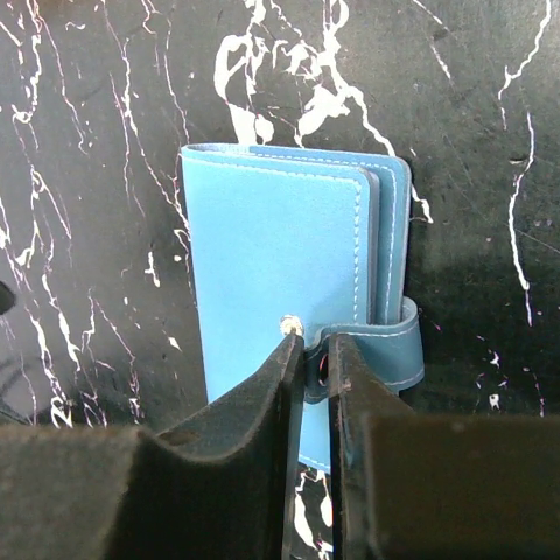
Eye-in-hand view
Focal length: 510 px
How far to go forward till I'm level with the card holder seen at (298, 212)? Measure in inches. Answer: 1.0
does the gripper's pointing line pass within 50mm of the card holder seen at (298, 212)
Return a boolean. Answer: True
